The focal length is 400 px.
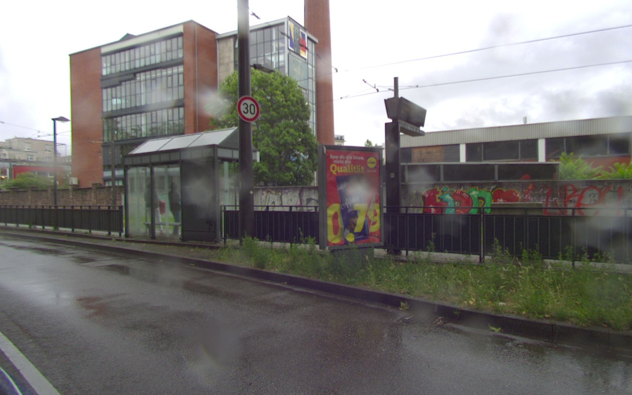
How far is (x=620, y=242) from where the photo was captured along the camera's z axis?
6001 millimetres

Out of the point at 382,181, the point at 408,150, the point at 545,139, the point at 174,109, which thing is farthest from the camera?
the point at 174,109

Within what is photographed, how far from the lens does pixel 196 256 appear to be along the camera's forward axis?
31.4 feet

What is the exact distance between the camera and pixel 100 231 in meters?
13.9

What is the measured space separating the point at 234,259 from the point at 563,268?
6.26m

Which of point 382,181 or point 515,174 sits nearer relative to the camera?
point 382,181

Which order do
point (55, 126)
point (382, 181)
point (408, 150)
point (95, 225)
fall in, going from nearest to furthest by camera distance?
point (382, 181) < point (95, 225) < point (55, 126) < point (408, 150)

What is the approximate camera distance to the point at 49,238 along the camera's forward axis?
1536 cm

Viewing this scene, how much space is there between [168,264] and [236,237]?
1679 mm

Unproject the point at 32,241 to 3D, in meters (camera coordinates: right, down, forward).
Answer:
(-10.94, 1.65, 15.87)

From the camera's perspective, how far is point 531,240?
6.58 meters

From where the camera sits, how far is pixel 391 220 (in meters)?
7.95

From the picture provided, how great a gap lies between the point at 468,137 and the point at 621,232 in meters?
17.3

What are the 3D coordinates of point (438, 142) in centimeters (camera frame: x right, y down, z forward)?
(727, -314, 2319)

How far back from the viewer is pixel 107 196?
104 ft

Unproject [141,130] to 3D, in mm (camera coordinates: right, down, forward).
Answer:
(-17971, -6704, 41863)

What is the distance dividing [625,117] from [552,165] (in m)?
5.67

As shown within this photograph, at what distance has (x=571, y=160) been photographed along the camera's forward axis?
16.7m

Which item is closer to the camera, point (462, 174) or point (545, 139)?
point (462, 174)

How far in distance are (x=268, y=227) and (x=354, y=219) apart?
9.54 ft

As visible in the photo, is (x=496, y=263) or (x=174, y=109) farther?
(x=174, y=109)

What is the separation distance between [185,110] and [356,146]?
34821mm

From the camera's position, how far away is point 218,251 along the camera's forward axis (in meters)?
9.85
